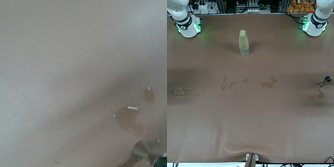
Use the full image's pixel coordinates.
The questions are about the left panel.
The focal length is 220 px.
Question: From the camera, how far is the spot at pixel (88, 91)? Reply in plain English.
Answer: Relative to the camera, the spot at pixel (88, 91) sits at a depth of 46.6 centimeters.

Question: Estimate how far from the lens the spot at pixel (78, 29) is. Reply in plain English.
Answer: The spot at pixel (78, 29) is at a depth of 46.7 centimeters.

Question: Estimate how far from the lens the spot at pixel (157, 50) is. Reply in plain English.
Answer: The range from the camera to the spot at pixel (157, 50) is 48.3 centimeters.

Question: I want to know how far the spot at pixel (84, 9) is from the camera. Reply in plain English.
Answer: The distance between the lens and the spot at pixel (84, 9) is 46.9 centimeters.

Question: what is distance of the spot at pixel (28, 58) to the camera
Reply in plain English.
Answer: From the lens, the spot at pixel (28, 58) is about 45.6 centimeters away.

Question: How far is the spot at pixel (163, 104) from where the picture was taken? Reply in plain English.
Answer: Seen from the camera, the spot at pixel (163, 104) lies at a depth of 48.2 centimeters.

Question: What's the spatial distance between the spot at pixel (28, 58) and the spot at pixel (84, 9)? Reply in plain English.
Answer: distance from the spot at pixel (28, 58) to the spot at pixel (84, 9) is roughly 15.5 centimeters

